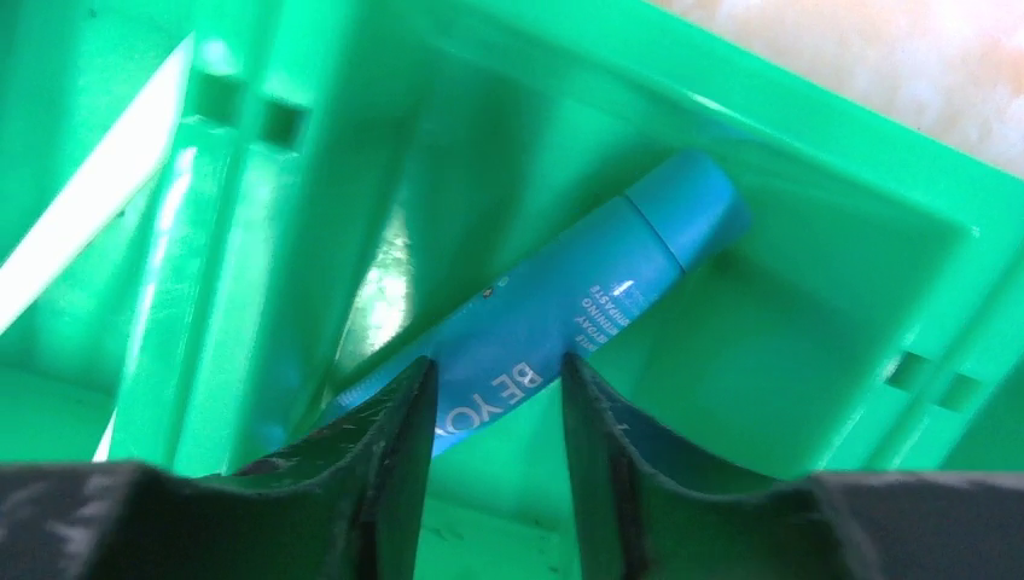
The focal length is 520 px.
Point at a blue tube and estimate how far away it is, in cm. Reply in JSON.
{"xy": [570, 296], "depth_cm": 13.1}
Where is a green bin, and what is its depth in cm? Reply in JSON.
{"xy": [411, 132], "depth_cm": 14.5}
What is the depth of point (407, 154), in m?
0.147
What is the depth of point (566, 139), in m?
0.147
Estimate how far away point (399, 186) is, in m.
0.150
